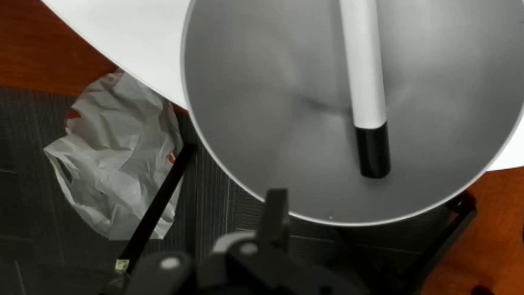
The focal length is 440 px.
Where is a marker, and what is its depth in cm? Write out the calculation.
Position in the image: (363, 52)
Endpoints: (346, 59), (380, 56)
Size in pixels = sqrt((380 - 346)^2 + (59 - 56)^2) = 34 px
True size: about 1.9 cm
Distance = focal length * true size / size in pixels = 440 * 1.9 / 34 = 24.6 cm
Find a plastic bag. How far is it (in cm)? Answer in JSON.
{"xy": [121, 161], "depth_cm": 92.4}
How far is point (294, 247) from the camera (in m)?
1.369
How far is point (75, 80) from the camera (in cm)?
108.1
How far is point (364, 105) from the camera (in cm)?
25.5
